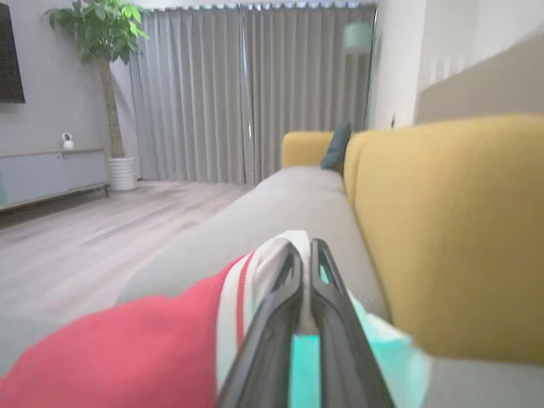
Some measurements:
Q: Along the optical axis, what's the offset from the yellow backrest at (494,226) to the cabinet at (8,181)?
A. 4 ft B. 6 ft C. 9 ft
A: B
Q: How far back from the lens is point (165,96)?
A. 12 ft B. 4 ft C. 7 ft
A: A
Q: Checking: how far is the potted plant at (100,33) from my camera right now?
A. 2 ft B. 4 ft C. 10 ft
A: C
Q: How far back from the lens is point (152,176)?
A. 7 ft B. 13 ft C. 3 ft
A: B
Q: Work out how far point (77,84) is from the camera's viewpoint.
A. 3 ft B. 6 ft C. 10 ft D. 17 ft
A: C
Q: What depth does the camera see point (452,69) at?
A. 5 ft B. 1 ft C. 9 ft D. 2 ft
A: A
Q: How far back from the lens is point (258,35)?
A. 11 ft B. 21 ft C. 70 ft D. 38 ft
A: A
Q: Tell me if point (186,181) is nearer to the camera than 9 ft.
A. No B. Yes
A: A
